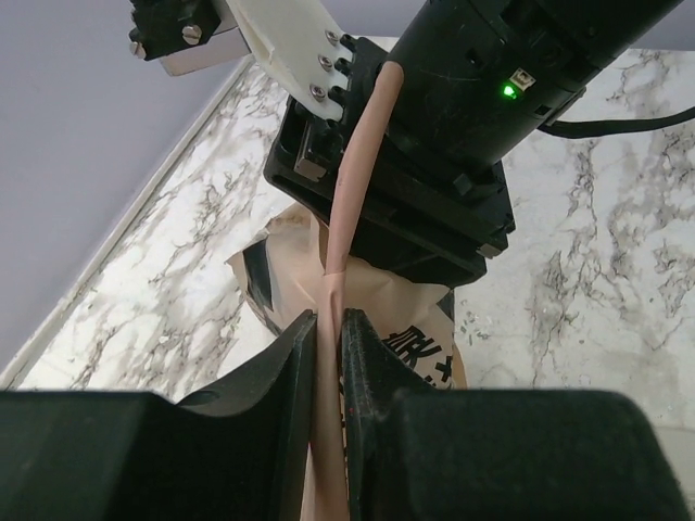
Range to the spot at pixel (x=117, y=368), in centimetres? Format: JSON
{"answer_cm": 45.3}
Give me the depth of the spot at pixel (x=666, y=280). (Unit: centimetres) Format: JSON
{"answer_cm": 35.9}
How much more distant from the viewpoint is the spot at pixel (x=42, y=363) than the spot at pixel (x=488, y=87), in centimetres? Format: JSON
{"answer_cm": 35.7}
